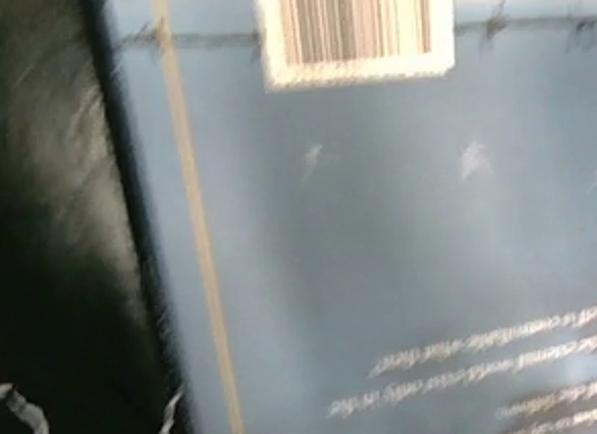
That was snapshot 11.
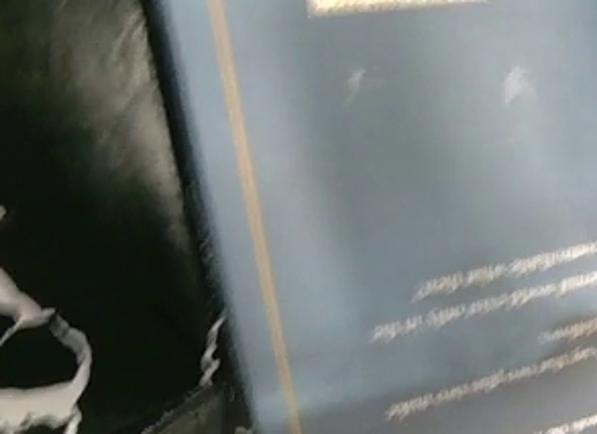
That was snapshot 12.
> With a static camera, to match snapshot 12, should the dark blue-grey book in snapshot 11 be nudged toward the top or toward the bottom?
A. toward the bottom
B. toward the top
B. toward the top
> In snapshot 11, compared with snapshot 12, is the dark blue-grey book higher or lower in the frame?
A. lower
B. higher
A. lower
